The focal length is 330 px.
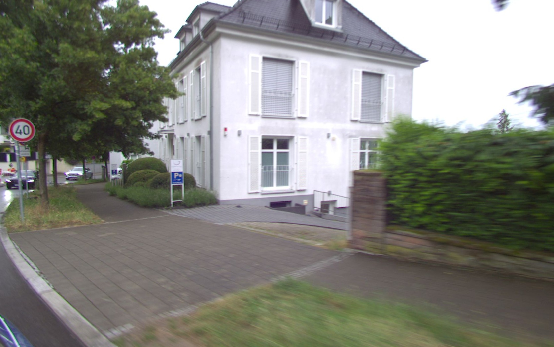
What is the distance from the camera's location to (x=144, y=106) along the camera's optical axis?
971 centimetres

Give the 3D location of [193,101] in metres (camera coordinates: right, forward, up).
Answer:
(-3.91, 15.39, 3.29)

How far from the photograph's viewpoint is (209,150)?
13.4m

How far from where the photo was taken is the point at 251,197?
13011mm

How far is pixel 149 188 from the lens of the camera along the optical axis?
13868mm

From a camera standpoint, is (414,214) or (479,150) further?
(414,214)

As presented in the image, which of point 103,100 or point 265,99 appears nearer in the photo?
point 103,100

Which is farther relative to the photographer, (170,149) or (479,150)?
(170,149)

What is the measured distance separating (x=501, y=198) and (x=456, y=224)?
761 mm

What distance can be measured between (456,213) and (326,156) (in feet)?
31.6

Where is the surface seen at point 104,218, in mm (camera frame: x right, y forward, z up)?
(-5306, 10096, -1340)

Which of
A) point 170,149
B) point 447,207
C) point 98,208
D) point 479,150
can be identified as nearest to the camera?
point 479,150

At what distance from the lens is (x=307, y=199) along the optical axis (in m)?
14.3

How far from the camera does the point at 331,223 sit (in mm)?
11850

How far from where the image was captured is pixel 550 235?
14.0 ft

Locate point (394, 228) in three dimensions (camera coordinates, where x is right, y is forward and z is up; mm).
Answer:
(5504, 15693, -2484)

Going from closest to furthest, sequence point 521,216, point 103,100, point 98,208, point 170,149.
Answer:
point 521,216 < point 103,100 < point 98,208 < point 170,149

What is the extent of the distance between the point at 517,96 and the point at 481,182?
2333 mm

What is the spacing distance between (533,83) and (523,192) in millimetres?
2582

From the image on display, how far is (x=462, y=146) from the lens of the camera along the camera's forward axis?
4.75 m

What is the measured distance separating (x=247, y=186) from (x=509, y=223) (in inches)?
368

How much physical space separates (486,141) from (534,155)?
1.87 feet

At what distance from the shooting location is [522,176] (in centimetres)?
436
